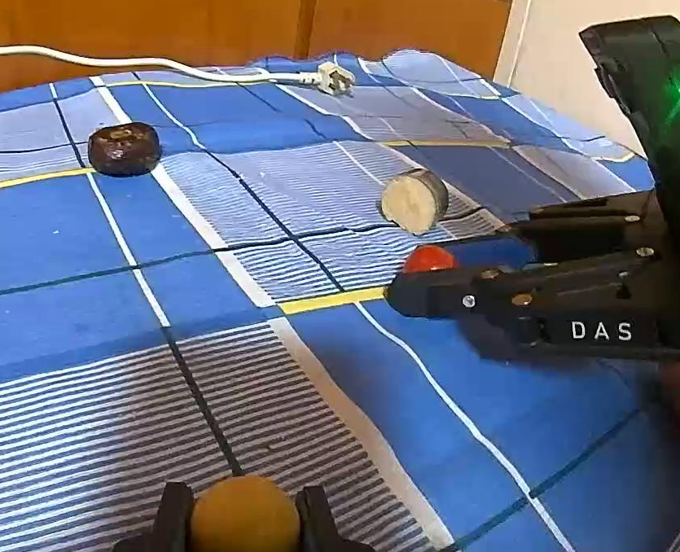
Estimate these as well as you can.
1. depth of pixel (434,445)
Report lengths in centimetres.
Depth: 15.0 centimetres.
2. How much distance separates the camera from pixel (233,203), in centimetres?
Estimated at 25.7 centimetres.
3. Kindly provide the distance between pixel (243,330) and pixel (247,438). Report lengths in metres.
About 0.049 metres apart.
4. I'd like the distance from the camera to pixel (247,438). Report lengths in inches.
5.4 inches, roughly.
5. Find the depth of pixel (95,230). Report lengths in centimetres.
I'd estimate 21.4 centimetres.
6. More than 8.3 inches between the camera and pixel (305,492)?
No
